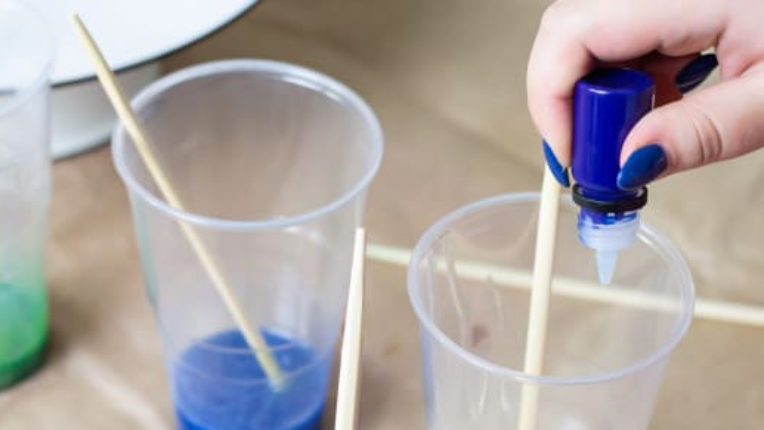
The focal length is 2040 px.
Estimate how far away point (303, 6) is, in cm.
87.7
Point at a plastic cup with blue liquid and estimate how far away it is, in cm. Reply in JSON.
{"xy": [260, 244], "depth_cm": 68.0}
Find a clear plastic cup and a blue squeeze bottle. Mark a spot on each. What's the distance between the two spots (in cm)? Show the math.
Clear plastic cup: at (568, 395), depth ≈ 62.9 cm
Blue squeeze bottle: at (602, 160), depth ≈ 55.0 cm
Difference across the image ≈ 6.6 cm
Depth difference = 62.9 − 55.0 = 7.9 cm
Distance = √(difference across the image² + depth difference²) = √(6.6² + 7.9²) = 10.3 cm
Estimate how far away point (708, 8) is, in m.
0.566
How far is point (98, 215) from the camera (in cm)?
77.9
